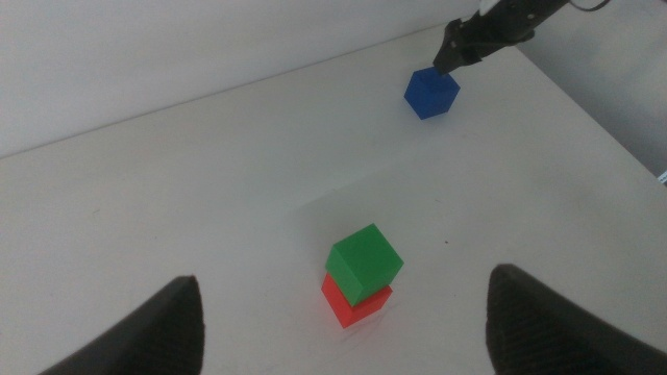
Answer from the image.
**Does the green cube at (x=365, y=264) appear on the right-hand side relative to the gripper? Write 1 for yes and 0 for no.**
1

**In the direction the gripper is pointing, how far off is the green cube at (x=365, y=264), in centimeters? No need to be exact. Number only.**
27

